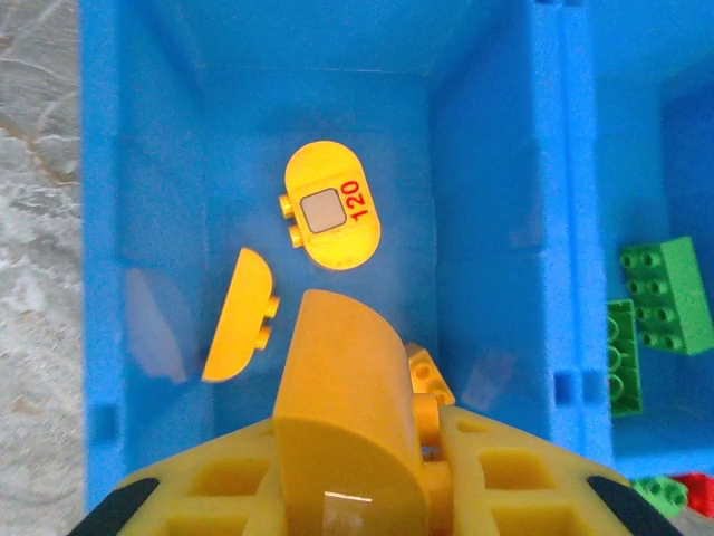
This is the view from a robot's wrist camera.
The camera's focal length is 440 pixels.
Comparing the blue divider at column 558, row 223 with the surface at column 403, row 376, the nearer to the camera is the surface at column 403, row 376.
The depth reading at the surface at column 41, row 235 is 22.4 cm.
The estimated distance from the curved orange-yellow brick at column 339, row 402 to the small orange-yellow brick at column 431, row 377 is 16.9 cm.
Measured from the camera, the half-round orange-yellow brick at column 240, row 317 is 20.3 cm away.
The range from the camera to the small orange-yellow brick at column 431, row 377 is 21.9 cm.
